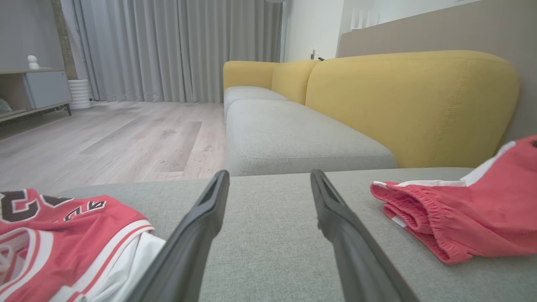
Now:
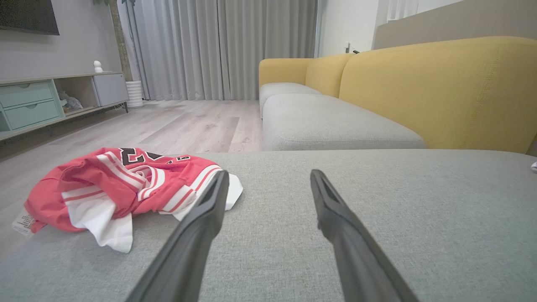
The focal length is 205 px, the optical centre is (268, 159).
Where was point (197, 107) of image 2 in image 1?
[154, 109]
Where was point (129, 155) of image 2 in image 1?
[14, 202]
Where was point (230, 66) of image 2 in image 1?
[192, 67]
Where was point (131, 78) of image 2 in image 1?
[75, 76]
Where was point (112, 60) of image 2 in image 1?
[52, 55]
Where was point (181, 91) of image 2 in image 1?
[137, 91]
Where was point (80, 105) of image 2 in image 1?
[9, 107]
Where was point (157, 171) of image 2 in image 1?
[40, 238]
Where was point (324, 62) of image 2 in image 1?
[290, 67]
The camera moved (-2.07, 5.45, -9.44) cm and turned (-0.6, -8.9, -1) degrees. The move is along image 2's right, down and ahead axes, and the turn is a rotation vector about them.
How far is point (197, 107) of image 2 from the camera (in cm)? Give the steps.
Match in image 1: (154, 109)
Lens distortion: small
With the camera's turn undone = (154, 109) rotated by (0.6, 8.9, 1) degrees = (193, 109)
Parallax in x = 193 - 197 = -4 px, too small to triangulate
Estimated depth ~ 298.5 cm
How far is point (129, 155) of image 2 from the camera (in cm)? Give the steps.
Match in image 1: (14, 202)
Lens distortion: too large to triangulate
Estimated depth ~ 38.1 cm
